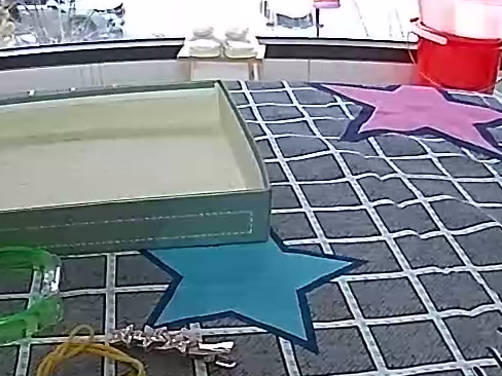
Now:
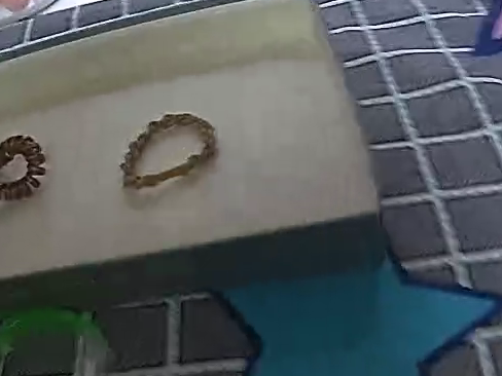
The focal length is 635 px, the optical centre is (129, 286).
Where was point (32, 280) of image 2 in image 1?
[9, 219]
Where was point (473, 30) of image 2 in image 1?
[343, 127]
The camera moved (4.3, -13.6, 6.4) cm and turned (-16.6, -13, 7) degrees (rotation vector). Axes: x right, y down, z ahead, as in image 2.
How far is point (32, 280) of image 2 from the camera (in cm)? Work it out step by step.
Match in image 1: (9, 219)
Lens distortion: small
Without the rotation = (9, 219) rotated by (16.6, 13, -7) degrees = (132, 32)
Parallax in y = 32 - 280 = -248 px
Pixels from centre = 32 - 286 = -254 px
Depth = (focal length × move down - pixels from centre × move ahead) / parallax = (635 × (-13.6) - (-254) × 6.4) / (-248) = (-8636 - (-1625.6)) / (-248) = -7010.4 / (-248) = 28.3 cm
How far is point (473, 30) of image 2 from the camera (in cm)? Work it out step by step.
Match in image 1: (343, 127)
Lens distortion: too large to triangulate
Depth ≈ 33.4 cm
